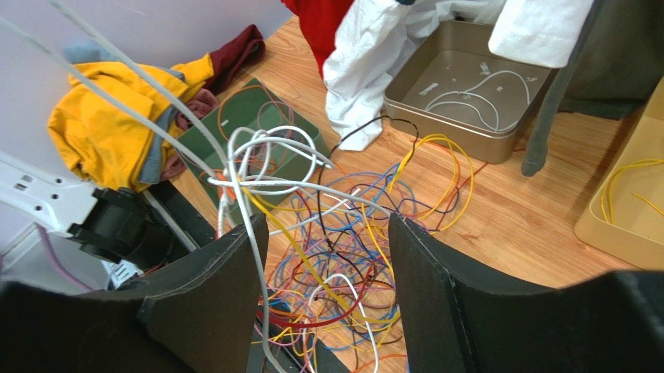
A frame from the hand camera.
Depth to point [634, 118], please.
41.0 centimeters
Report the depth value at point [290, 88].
64.2 centimeters
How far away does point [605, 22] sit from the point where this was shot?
27.1 centimeters
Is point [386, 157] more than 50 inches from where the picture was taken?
no
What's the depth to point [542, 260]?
36.0 centimeters
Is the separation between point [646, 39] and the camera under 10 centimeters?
no
